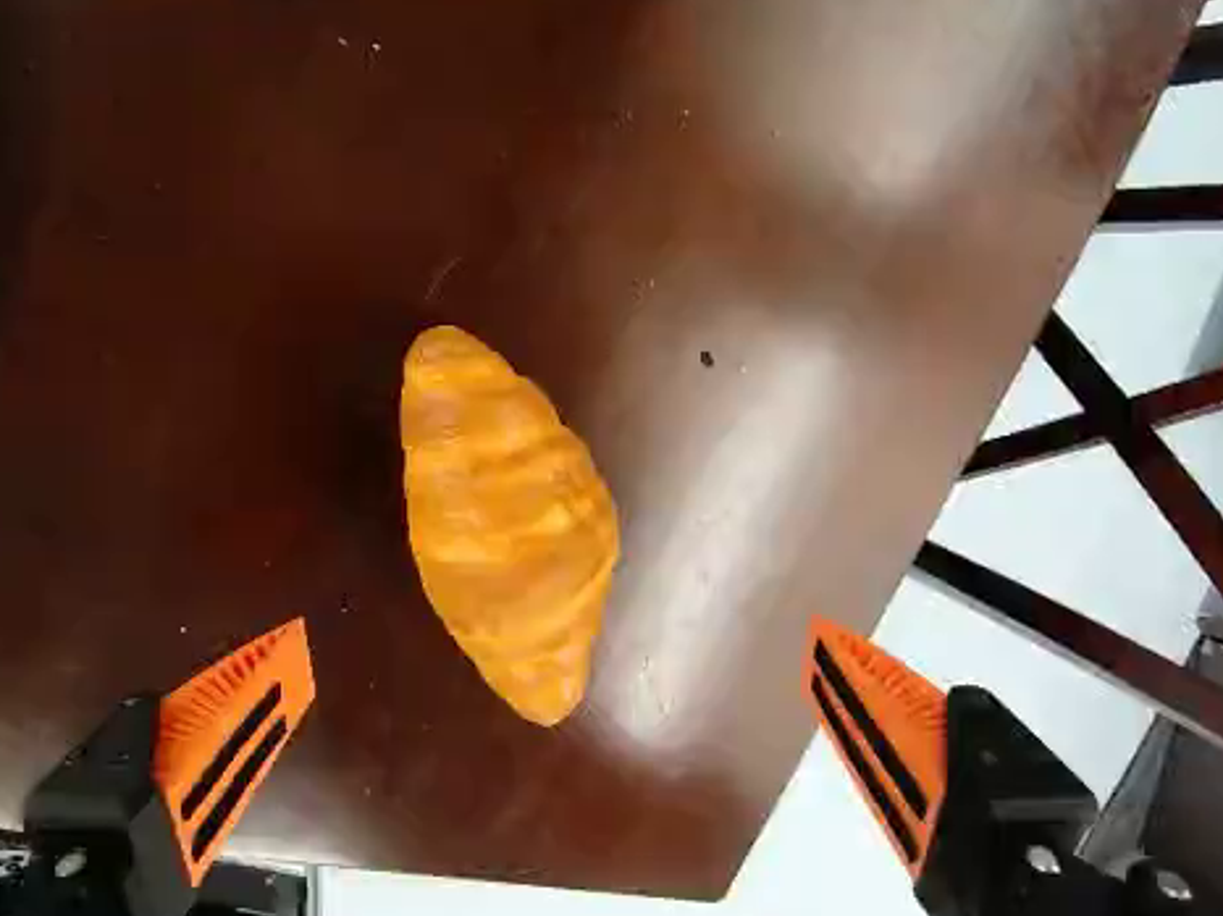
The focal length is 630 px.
Input: At what distance from the camera does the croissant appear? Tell me briefly.
Output: The camera is separated from the croissant by 18.4 centimeters.
Input: I'm curious how long the croissant is. Tell me briefly.
Output: The true length of the croissant, not its pixel size, is 12.6 centimeters.
Input: From this photo, how wide is the croissant? Tell me briefly.
Output: The real-world width of the croissant is close to 6.7 centimeters.
